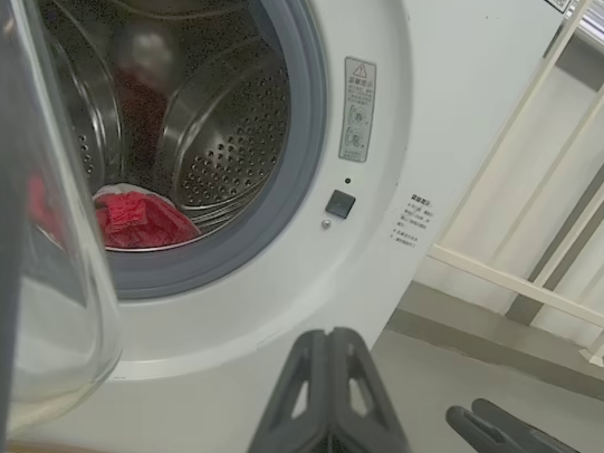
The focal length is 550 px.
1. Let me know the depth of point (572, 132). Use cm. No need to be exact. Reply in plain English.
From the lens, point (572, 132) is about 140cm away.
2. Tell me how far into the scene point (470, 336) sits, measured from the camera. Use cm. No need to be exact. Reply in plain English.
Along the camera's viewing axis, point (470, 336) is 142cm out.
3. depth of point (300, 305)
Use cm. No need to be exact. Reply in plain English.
The estimated depth of point (300, 305) from the camera is 49cm.
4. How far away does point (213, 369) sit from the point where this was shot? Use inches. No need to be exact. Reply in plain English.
From the viewpoint of this photo, point (213, 369) is 20in away.
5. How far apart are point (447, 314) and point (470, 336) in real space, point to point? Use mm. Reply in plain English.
Point (447, 314) and point (470, 336) sit about 86mm from each other.
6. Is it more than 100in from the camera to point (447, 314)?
no
